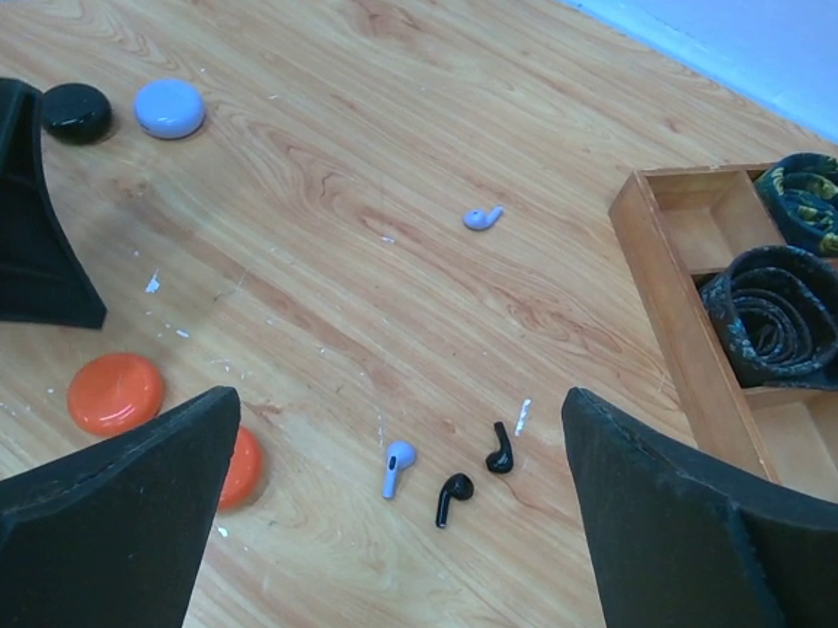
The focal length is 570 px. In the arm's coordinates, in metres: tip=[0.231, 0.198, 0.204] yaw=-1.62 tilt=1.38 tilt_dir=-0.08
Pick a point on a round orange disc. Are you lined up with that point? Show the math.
Round orange disc: at (115, 391)
Going straight down, the gripper lands at: (368, 531)
Error right in the image ~ -0.144 m
Error up in the image ~ 0.067 m
Image right, in the arm's axes = (cos(yaw), sin(yaw)) = (cos(-1.62), sin(-1.62)) = (-0.049, -0.999)
Image up, in the arm's axes = (-sin(yaw), cos(yaw)) = (0.999, -0.049)
Move = error right * image right + error up * image up = -0.144 * (-0.049, -0.999) + 0.067 * (0.999, -0.049) = (0.074, 0.141) m
New position = tip + move = (0.231, 0.198) + (0.074, 0.141) = (0.305, 0.339) m
Distance to move = sqrt(0.074**2 + 0.141**2) = 0.159 m
Lined up (within 0.02 m)? 0.159 >= 0.02, so no
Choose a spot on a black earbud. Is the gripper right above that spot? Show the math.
Black earbud: at (459, 486)
Going straight down, the gripper lands at: (368, 531)
Error right in the image ~ 0.050 m
Error up in the image ~ 0.023 m
Image right, in the arm's axes = (cos(yaw), sin(yaw)) = (cos(-1.62), sin(-1.62)) = (-0.049, -0.999)
Image up, in the arm's axes = (-sin(yaw), cos(yaw)) = (0.999, -0.049)
Move = error right * image right + error up * image up = 0.050 * (-0.049, -0.999) + 0.023 * (0.999, -0.049) = (0.021, -0.051) m
New position = tip + move = (0.231, 0.198) + (0.021, -0.051) = (0.252, 0.147) m
Distance to move = sqrt(0.021**2 + (-0.051)**2) = 0.055 m
Lined up (within 0.02 m)? 0.055 >= 0.02, so no
